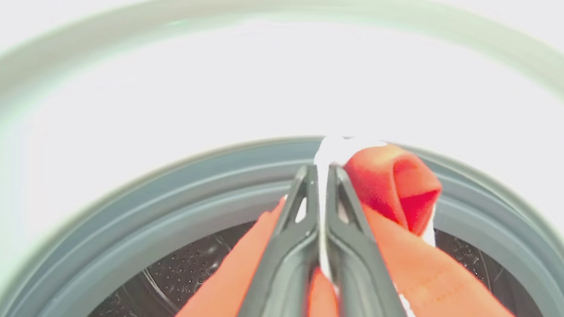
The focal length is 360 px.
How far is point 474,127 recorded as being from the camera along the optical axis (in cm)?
14.1

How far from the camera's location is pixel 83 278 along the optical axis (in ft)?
0.468

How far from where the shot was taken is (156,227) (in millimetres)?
141

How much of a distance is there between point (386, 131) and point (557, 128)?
0.080 meters

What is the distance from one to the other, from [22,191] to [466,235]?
0.171 metres

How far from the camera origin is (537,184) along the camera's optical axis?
14.6 cm

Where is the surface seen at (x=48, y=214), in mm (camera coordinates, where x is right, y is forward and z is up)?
(-83, 138, -20)

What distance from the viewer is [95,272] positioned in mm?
142

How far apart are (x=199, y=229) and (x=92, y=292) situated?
0.145 ft

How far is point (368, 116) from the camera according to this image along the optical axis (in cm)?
14.1

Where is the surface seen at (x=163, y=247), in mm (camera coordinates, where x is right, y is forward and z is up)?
(-44, 144, -33)

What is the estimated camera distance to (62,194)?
0.450ft

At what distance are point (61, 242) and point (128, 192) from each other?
29mm

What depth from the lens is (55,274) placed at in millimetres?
141

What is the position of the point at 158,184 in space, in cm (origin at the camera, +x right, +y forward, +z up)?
(-4.5, 13.8, -0.9)

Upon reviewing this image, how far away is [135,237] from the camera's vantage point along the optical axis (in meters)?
0.141

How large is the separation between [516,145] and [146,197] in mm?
152
